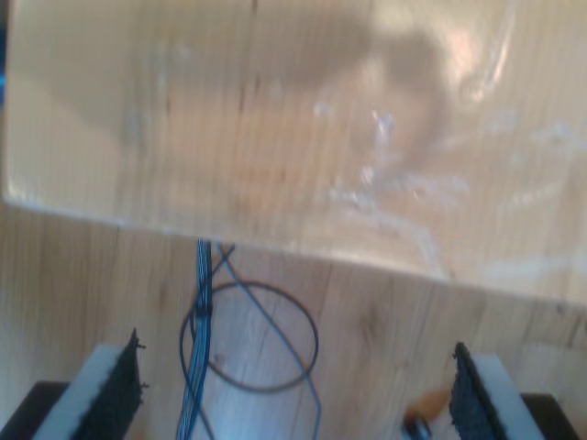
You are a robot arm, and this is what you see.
In terms of distance to the camera, between the surface at (x=170, y=24) and the surface at (x=248, y=342) the larger belongs to the surface at (x=248, y=342).
The distance between the lens and the surface at (x=393, y=143) is twenty-two centimetres.
The camera sees the surface at (x=269, y=387) at a depth of thirty-one centimetres.
From the viewpoint of this photo, the surface at (x=416, y=97) is twenty-one centimetres away.
The surface at (x=393, y=145) sits twenty-two centimetres from the camera.
The vector from the surface at (x=269, y=387) to the surface at (x=393, y=145) has a length of sixteen centimetres.
The surface at (x=416, y=97) lies at a distance from the surface at (x=393, y=143) of about two centimetres.
